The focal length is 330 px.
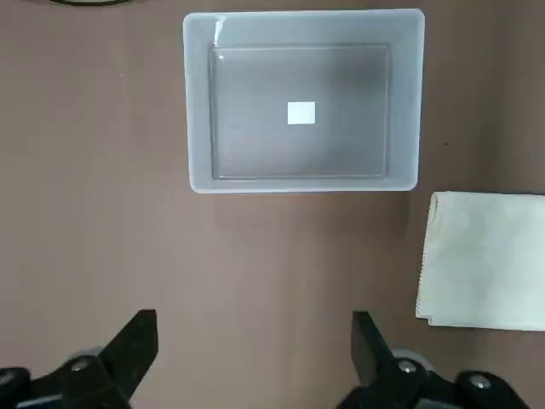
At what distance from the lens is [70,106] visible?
0.56 metres

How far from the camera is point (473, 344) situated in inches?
23.72

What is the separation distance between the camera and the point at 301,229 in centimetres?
58.0

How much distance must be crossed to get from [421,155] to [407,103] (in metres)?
0.11

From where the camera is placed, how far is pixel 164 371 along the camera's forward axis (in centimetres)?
62.2

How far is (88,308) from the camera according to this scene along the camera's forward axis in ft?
1.99

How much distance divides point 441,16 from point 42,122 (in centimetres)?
68.6

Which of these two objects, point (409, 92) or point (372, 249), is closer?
point (409, 92)

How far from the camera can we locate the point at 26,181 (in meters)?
0.57

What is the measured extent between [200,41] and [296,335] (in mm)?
519

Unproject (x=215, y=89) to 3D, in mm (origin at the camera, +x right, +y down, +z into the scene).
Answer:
(-97, -199, 551)

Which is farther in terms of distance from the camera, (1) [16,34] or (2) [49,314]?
(2) [49,314]

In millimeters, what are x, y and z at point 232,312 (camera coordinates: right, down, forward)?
(-77, 188, 603)

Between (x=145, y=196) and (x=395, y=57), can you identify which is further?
(x=145, y=196)

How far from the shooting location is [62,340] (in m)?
0.62

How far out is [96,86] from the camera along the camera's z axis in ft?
1.80

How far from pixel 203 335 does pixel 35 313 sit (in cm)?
31.5
